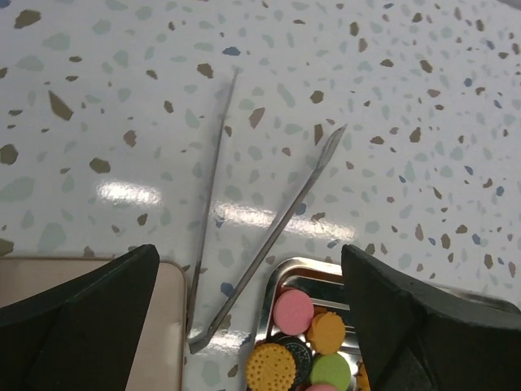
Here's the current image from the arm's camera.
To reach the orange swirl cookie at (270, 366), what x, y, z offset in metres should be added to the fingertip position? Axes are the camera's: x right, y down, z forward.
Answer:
(0.013, 0.132, 0.145)
